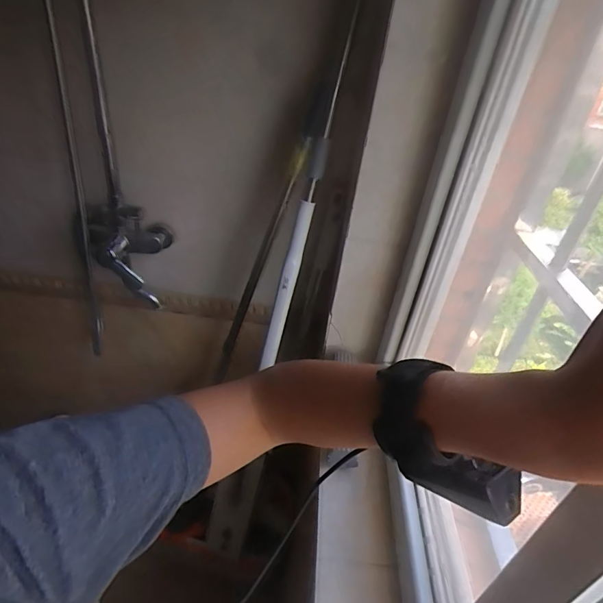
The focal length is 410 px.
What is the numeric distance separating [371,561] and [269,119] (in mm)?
988

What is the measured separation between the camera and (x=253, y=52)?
3.110ft

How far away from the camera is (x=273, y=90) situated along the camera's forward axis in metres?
0.96

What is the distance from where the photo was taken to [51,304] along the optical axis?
1104 mm

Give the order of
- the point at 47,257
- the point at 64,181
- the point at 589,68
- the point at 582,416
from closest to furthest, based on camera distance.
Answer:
the point at 582,416, the point at 589,68, the point at 64,181, the point at 47,257

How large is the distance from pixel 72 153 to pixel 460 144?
32.07 inches

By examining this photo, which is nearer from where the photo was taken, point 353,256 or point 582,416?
point 582,416

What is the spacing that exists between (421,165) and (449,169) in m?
0.09

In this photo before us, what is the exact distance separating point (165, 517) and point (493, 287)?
0.73 metres

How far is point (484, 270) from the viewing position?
800 millimetres

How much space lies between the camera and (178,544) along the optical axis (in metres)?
1.17

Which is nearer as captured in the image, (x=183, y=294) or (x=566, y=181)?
(x=566, y=181)

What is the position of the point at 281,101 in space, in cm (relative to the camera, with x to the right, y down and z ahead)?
(-4.8, -48.8, 100.4)

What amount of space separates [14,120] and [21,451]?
945 mm

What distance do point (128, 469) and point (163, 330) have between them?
3.133 feet

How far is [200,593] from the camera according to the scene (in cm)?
113.5

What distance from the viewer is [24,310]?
1.11 m

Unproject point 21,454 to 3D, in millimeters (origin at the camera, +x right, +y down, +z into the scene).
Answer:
(-132, 72, 195)

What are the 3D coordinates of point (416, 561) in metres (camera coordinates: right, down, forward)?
(0.146, 0.329, 0.521)

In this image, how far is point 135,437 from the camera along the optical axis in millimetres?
233

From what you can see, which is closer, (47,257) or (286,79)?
(286,79)

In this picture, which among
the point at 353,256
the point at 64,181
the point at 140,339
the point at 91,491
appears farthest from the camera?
the point at 140,339

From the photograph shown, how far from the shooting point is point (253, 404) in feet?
0.97
